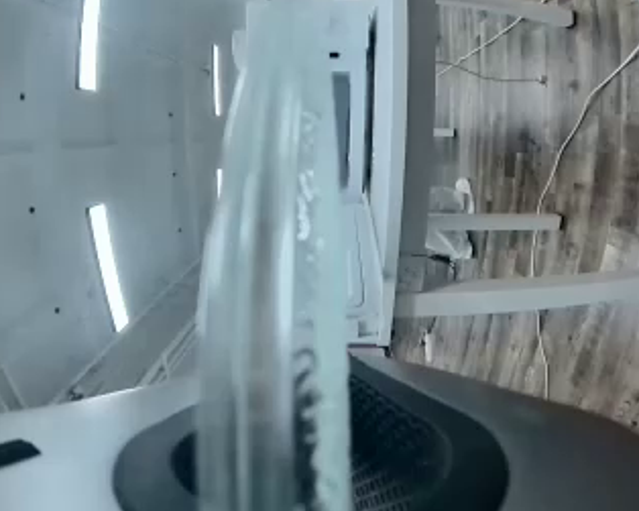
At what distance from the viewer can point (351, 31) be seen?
436 millimetres

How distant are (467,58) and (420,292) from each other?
1430 millimetres

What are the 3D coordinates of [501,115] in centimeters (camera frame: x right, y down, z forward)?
(73.8, -54.5, 104.6)

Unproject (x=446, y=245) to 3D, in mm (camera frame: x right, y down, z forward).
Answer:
(591, -38, 1376)

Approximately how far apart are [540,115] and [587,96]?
221 mm

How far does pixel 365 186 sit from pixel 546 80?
2.527 ft

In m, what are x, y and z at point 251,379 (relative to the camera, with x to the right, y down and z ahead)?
(-0.017, 0.032, 0.077)

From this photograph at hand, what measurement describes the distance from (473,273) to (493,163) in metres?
0.517

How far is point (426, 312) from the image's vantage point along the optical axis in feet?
1.426

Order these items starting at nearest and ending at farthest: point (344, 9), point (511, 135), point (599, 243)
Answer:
point (344, 9) → point (599, 243) → point (511, 135)

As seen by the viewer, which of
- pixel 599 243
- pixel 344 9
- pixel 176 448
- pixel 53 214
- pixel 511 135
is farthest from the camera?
pixel 53 214

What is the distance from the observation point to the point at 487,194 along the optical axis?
4.069 ft

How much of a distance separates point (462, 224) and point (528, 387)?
2.023 feet

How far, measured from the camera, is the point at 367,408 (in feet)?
0.277

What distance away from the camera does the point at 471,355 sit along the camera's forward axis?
1.345 m

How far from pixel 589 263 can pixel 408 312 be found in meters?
0.645

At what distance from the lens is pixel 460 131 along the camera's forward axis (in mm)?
1441

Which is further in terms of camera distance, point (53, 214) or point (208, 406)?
point (53, 214)

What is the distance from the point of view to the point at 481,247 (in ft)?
4.211

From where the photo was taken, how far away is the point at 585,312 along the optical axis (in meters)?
0.672

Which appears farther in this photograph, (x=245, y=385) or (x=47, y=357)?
(x=47, y=357)

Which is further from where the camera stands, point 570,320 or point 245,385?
point 570,320

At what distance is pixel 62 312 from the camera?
6.965 ft
